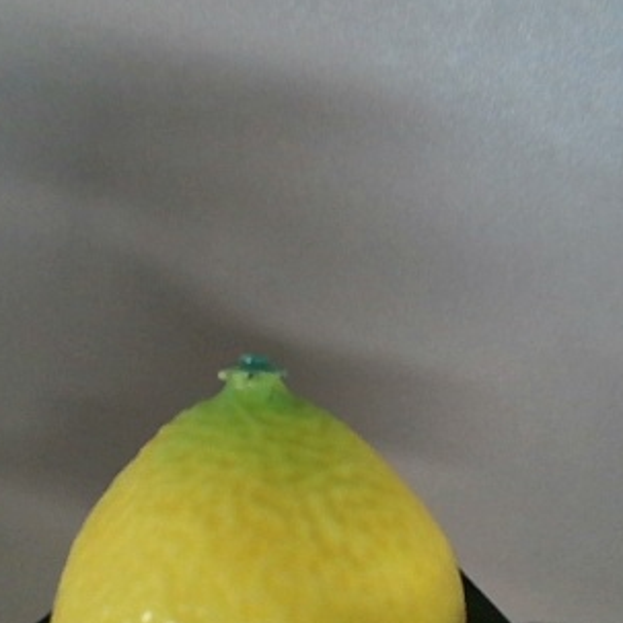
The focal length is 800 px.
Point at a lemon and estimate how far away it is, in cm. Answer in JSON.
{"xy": [262, 605], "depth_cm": 9.2}
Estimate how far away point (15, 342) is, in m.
0.24
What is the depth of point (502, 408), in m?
0.24
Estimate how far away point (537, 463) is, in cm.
24.7
